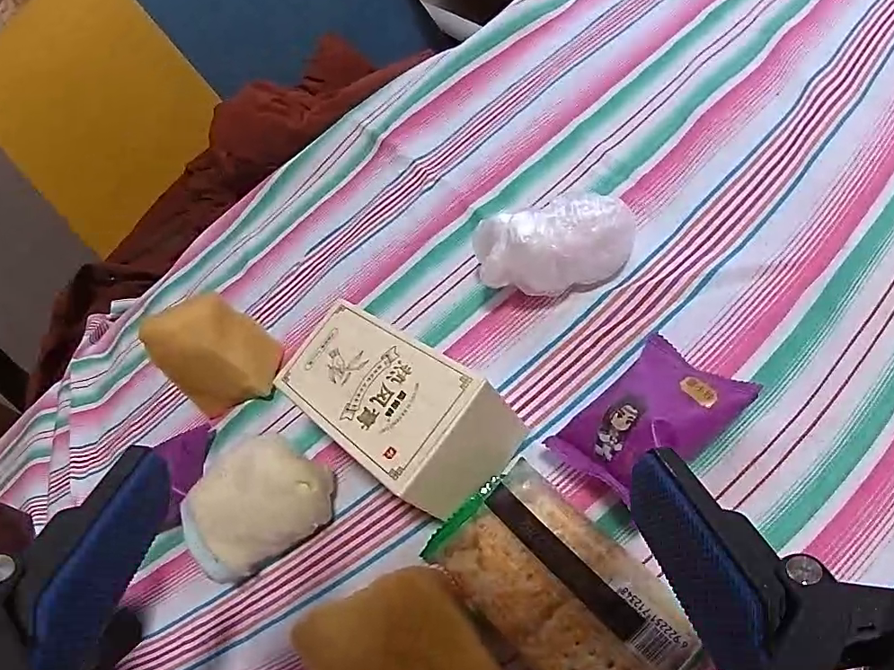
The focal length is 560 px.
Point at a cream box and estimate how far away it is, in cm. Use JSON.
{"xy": [418, 418], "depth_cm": 19.4}
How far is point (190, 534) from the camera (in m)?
0.232
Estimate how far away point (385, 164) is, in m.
0.384
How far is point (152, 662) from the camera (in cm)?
23.5
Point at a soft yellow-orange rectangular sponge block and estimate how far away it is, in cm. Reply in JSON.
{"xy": [393, 653], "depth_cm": 15.6}
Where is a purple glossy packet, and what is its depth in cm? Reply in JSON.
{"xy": [662, 401], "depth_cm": 16.7}
